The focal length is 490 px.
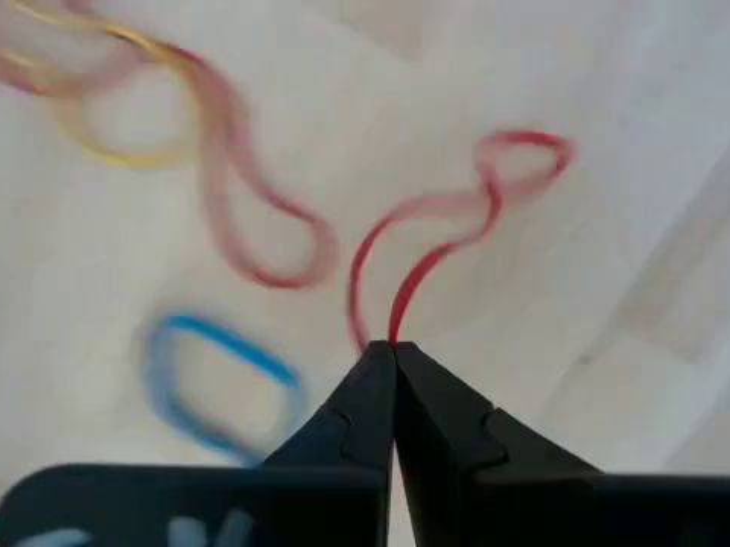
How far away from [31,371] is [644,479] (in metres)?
0.210

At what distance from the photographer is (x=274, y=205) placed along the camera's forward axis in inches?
6.35

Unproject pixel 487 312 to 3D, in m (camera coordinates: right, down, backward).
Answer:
(0.040, 0.013, -0.166)

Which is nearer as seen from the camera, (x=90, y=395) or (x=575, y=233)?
(x=575, y=233)

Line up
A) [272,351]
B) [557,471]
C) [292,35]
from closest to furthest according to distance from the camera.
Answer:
[557,471] < [292,35] < [272,351]

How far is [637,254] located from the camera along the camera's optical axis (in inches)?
6.30

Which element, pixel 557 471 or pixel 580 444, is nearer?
pixel 557 471

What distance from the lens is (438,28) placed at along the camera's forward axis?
0.481 ft

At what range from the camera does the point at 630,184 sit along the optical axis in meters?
0.155

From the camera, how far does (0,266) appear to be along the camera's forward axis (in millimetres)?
171

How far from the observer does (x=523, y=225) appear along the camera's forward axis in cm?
15.9

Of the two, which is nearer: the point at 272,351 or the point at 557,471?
the point at 557,471

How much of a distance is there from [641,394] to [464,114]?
0.110 metres

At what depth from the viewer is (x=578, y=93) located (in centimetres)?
14.9

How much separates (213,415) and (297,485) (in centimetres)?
16.1

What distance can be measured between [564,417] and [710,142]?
9.7cm

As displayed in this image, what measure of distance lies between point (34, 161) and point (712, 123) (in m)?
0.215

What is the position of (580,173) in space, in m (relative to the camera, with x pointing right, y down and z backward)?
(0.065, -0.030, -0.155)

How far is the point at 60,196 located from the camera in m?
0.164

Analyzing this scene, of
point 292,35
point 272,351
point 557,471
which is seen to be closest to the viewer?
point 557,471

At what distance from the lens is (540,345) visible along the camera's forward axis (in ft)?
0.553

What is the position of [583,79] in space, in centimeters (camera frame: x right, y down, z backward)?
(6.3, -5.7, -14.8)

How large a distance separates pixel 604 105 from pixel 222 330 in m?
0.142
